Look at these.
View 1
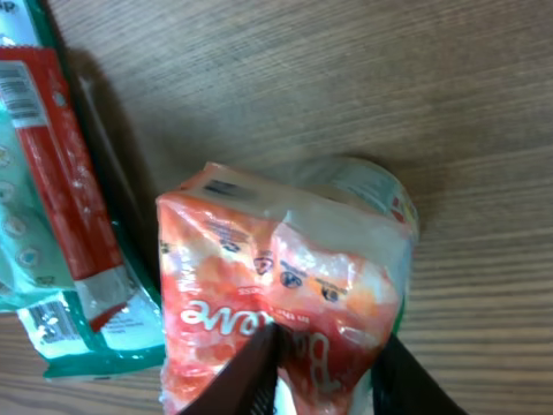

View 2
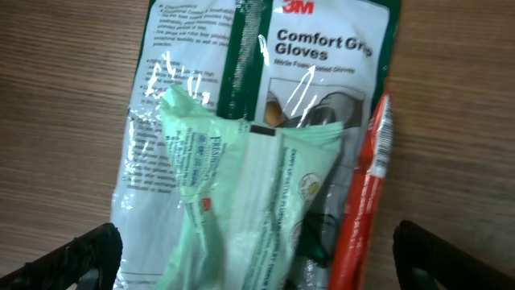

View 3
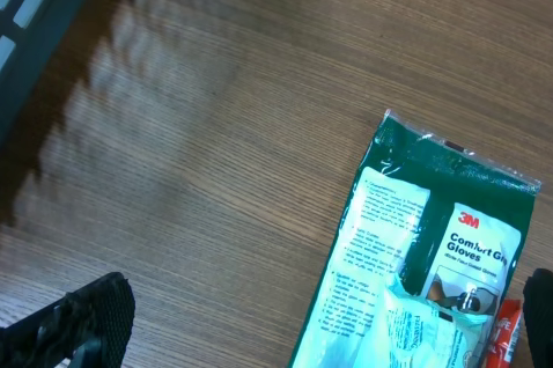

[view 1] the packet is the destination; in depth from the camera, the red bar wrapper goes closer
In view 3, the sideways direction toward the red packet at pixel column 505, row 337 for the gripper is right.
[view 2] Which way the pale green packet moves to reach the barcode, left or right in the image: right.
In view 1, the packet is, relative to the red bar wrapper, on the right.
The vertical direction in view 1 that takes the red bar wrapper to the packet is down.
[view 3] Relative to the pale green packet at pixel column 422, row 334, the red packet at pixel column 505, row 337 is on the right in the image.
